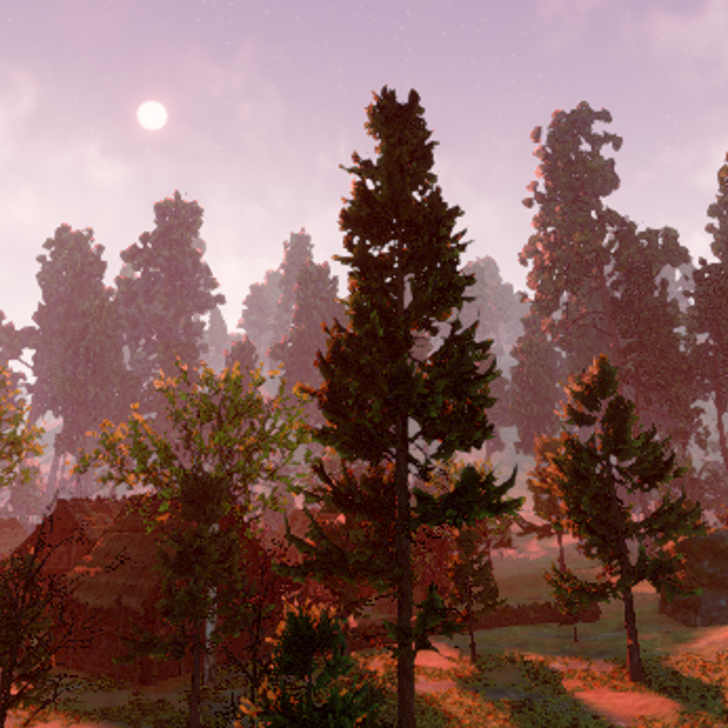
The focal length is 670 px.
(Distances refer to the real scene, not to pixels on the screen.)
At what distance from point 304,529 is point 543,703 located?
128 feet

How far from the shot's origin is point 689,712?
28229 mm

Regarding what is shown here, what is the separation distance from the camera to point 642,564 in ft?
97.6

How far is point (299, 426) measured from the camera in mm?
23269

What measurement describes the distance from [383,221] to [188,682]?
22520 mm

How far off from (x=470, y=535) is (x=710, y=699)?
12.1 metres

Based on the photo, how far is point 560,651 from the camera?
3757 centimetres

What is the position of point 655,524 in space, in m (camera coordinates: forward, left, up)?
(31.06, -13.16, -6.94)

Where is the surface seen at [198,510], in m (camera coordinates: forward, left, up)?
(27.87, 6.34, -5.42)

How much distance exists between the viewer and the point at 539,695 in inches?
1213

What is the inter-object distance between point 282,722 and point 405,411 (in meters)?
11.0

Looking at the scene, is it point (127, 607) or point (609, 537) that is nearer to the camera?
point (609, 537)

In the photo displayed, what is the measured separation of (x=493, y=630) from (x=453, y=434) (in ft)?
76.6

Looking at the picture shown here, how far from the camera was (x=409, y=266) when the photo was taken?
2480cm

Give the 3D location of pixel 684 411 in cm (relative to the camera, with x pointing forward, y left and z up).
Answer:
(7240, -3469, -461)

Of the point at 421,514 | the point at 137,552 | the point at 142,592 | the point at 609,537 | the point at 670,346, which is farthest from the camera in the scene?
the point at 670,346

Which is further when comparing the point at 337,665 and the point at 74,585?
the point at 74,585

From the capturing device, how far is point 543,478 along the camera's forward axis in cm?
5768

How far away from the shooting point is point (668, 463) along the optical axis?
31.4 m

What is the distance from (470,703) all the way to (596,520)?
9383mm

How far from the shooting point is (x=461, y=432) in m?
24.6

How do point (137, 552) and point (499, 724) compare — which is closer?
point (499, 724)

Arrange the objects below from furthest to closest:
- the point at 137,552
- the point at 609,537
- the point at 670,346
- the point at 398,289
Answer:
the point at 670,346 → the point at 137,552 → the point at 609,537 → the point at 398,289
